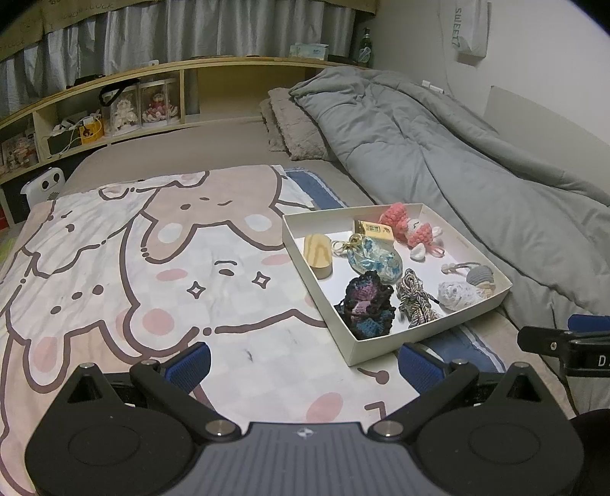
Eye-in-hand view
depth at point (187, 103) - 1136 mm
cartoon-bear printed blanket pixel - (160, 267)
